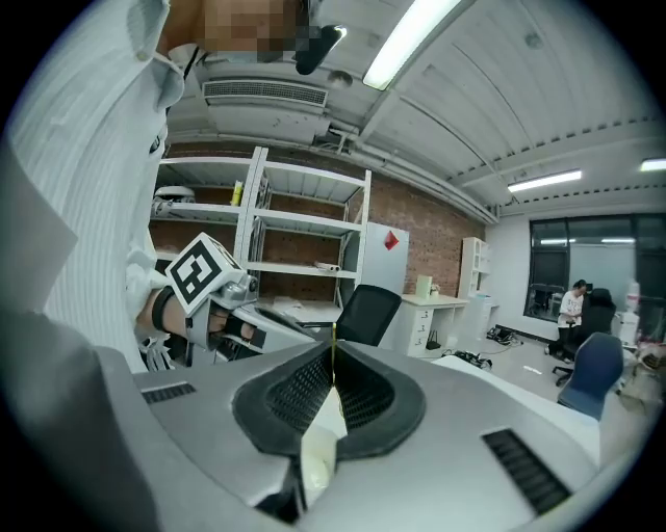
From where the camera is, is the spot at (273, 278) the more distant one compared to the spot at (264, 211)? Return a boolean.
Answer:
True
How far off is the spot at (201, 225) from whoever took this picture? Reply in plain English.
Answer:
Roughly 4.9 ft.
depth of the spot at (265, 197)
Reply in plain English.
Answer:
Somewhere near 5.4 ft.
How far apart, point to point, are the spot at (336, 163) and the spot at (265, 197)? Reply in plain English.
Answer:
Roughly 3.6 ft in a straight line.
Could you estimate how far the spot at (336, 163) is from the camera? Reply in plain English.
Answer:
6.4 ft.
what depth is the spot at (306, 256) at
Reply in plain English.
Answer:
Its depth is about 6.2 ft.
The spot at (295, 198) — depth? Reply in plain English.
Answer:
6.0 ft from the camera.
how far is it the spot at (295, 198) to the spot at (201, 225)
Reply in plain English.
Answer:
The distance is about 3.9 ft.
